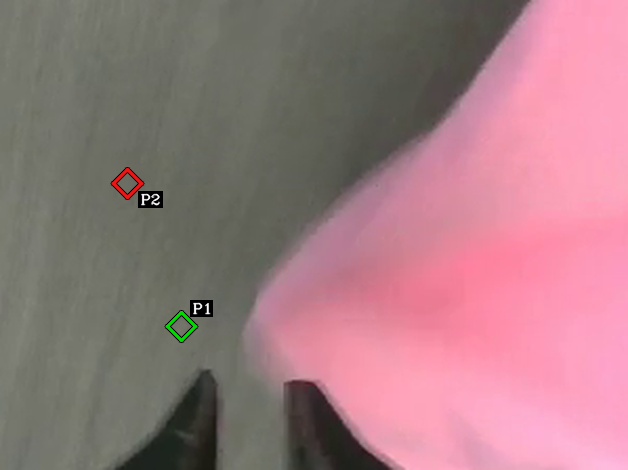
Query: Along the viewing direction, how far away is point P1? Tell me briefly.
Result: The camera is 10.9 inches from point P1.
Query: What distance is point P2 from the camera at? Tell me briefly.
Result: I'd estimate 10.6 inches.
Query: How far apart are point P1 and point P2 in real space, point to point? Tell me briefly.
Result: Around 2.0 inches.
